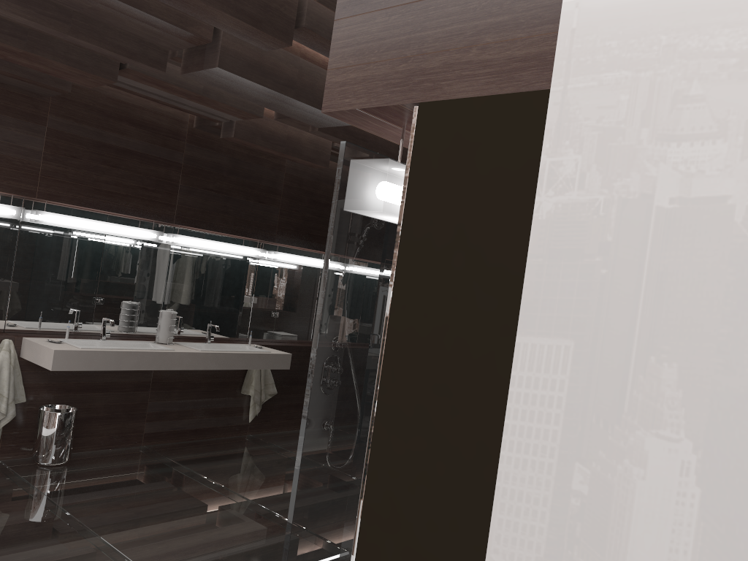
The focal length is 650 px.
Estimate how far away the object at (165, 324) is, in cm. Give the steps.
Edges: (168, 309), (163, 344)
True size ≈ 27.0 cm
Size in pixels = √((168 − 163)² + (344 − 309)²) = 35 px
Distance = focal length × true size / size in pixels = 650 × 27.0 / 35 = 501.4 cm
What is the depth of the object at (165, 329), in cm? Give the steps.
Edges: (169, 309), (163, 344)
True size ≈ 27.0 cm
Size in pixels = √((169 − 163)² + (344 − 309)²) = 36 px
Distance = focal length × true size / size in pixels = 650 × 27.0 / 36 = 487.5 cm
